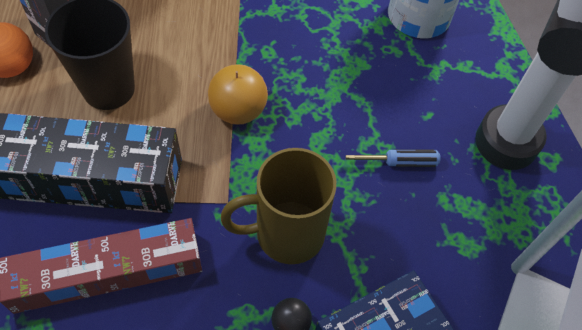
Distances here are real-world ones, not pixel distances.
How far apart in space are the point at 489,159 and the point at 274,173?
0.886 feet

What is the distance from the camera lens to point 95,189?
650 mm

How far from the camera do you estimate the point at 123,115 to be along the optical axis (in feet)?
2.456

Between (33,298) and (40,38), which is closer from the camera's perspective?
(33,298)

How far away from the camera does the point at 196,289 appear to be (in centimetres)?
64.7

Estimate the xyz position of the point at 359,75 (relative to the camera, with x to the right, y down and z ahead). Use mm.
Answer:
(87, -114, 797)

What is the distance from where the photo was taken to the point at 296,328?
1.960ft

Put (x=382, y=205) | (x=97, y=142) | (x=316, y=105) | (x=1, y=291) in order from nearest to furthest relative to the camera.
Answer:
(x=1, y=291), (x=97, y=142), (x=382, y=205), (x=316, y=105)

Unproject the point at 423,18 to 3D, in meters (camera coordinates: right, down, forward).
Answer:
(0.168, -0.185, 0.794)

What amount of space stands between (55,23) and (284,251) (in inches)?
13.80

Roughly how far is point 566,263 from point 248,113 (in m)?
0.385

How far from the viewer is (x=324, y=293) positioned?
651 millimetres

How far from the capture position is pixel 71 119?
26.10 inches

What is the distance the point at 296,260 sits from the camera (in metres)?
0.656

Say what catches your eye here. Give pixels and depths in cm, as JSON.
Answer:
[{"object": "cup", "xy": [92, 37], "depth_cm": 73.5}, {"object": "screwdriver", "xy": [404, 158], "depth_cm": 71.6}, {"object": "ball", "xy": [292, 315], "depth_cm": 59.8}, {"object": "mug", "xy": [290, 194], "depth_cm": 68.1}]

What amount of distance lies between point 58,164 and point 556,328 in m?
0.531

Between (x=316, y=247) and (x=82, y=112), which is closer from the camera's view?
(x=316, y=247)

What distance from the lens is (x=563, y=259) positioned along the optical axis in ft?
2.240
